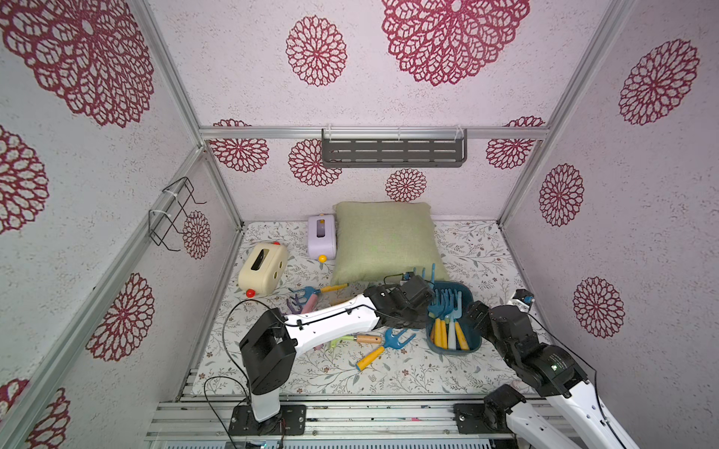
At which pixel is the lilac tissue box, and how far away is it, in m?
(322, 227), 1.085 m
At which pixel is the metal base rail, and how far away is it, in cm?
(413, 421), 76.2 cm
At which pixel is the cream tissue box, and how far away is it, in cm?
(263, 269), 95.9 cm
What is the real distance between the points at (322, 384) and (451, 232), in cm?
79.3
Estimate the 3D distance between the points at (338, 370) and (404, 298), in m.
0.38
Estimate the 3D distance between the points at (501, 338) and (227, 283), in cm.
93.6
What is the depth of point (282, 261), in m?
1.03
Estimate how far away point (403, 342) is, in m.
0.90
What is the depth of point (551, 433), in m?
0.57
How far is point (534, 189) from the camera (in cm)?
107.4
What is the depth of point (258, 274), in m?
0.96
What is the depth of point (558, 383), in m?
0.47
